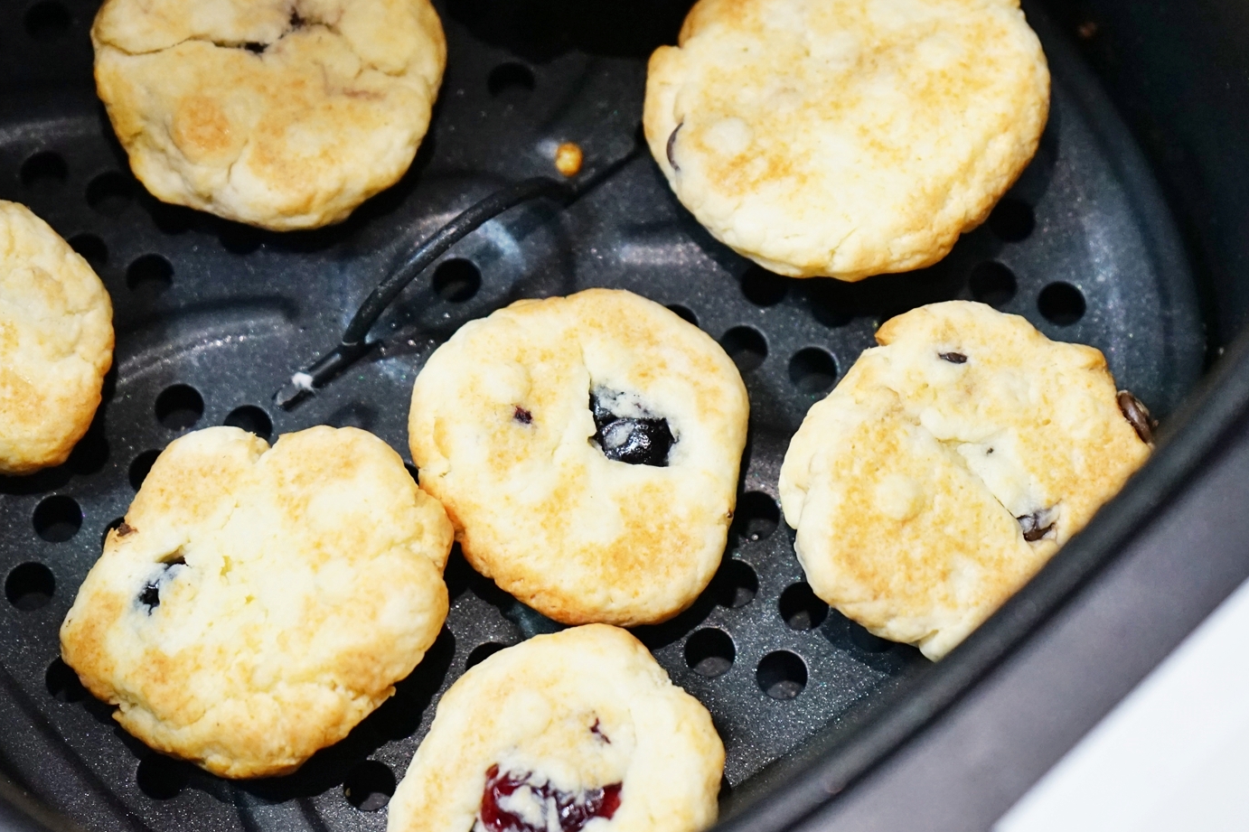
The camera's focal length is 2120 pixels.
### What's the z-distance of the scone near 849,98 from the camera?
I'd estimate 31.0 cm.

